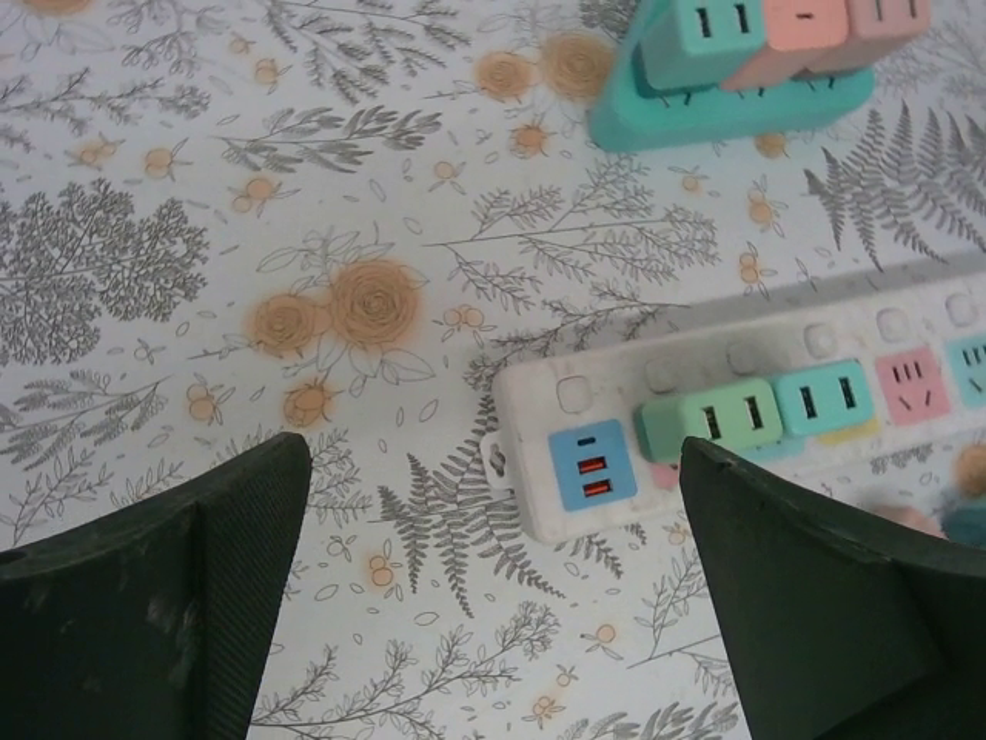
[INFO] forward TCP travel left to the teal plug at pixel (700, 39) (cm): 18.4
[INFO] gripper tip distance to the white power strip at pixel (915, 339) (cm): 25.8
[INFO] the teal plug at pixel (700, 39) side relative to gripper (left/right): right
